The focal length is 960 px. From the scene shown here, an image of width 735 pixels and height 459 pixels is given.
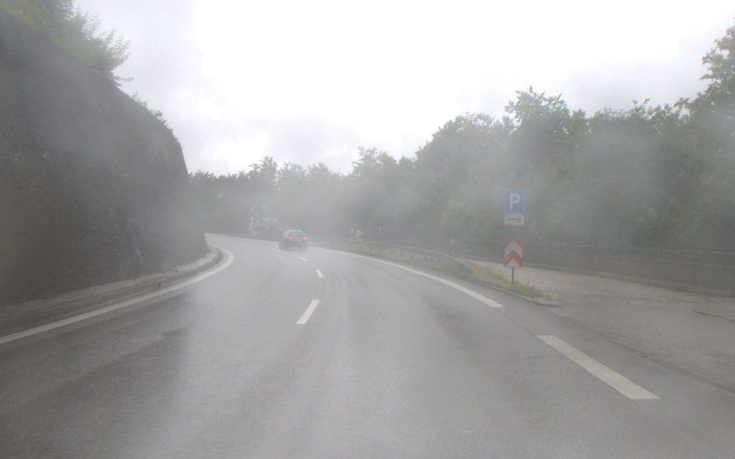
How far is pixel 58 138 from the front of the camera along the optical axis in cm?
2400

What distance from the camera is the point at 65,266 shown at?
21557 millimetres

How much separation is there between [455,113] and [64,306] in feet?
39.5

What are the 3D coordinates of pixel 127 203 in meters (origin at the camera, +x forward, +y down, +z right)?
(29.48, -0.74, -7.21)

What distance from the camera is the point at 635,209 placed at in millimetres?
54887

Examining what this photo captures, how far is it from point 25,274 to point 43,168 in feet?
12.0

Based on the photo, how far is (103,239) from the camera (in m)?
25.8

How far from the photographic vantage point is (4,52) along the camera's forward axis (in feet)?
70.3

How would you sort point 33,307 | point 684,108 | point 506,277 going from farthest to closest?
point 684,108, point 506,277, point 33,307

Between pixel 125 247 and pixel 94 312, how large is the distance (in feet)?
31.2

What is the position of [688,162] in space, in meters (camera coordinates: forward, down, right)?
(50.07, -3.37, 17.06)

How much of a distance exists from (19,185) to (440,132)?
449 inches

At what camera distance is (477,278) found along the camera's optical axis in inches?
1052

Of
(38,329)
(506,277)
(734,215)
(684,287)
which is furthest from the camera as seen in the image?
(734,215)

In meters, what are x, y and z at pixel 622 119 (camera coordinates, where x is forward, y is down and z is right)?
(55.15, -6.15, 14.90)

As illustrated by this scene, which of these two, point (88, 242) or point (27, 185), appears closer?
point (27, 185)

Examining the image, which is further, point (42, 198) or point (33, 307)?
point (42, 198)

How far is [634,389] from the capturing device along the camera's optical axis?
31.1 feet

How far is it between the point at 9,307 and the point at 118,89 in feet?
57.8

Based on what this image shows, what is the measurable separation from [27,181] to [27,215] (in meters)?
0.90

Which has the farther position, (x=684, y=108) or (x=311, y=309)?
(x=684, y=108)

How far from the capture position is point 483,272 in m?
26.6

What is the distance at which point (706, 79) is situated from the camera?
2409 inches
